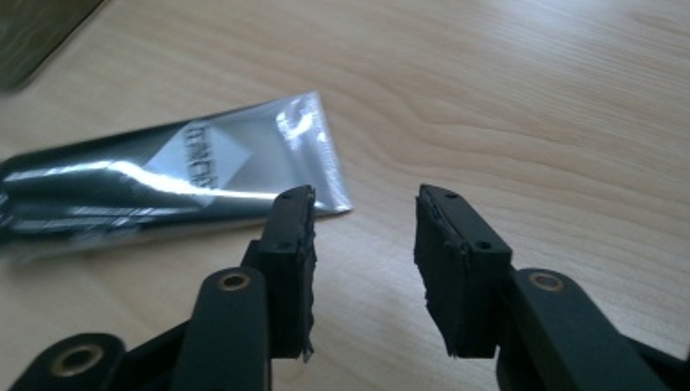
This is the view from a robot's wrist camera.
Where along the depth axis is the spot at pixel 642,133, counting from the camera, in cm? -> 17.8 cm
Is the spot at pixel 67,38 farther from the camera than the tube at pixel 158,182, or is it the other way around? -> the spot at pixel 67,38
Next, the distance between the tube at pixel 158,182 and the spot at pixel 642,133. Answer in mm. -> 209 mm
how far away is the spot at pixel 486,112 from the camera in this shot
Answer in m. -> 0.185 m
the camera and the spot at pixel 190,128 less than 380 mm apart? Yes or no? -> yes
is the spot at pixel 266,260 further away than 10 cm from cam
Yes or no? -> no
